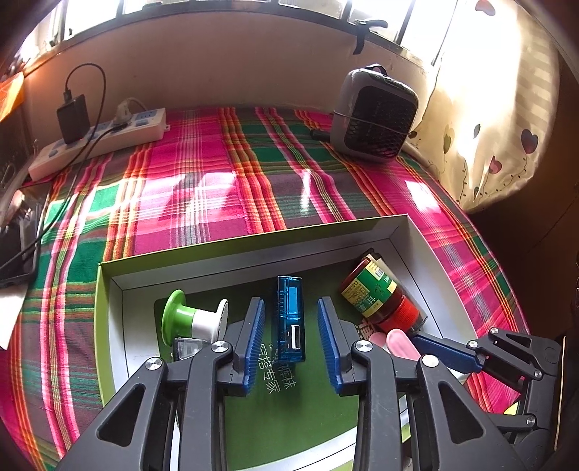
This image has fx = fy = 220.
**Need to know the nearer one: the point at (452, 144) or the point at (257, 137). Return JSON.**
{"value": "point at (257, 137)"}

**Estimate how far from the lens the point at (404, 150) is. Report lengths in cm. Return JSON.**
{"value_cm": 38.7}

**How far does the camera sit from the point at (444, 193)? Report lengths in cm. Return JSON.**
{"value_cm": 32.6}

